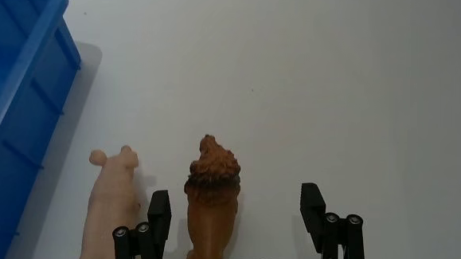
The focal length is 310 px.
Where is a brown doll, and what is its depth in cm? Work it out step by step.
Position in the image: (212, 185)
Edges: (189, 202), (237, 202)
Size in the image = 237 − 189 = 48 px
Physical size ≈ 2.8 cm
Distance from the camera = focal length × physical size / size in the image = 310 × 2.8 / 48 = 18.1 cm
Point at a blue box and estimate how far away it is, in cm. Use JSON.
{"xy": [26, 60], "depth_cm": 19.7}
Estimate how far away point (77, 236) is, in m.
0.216
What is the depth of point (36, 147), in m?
0.226
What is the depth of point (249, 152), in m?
0.258
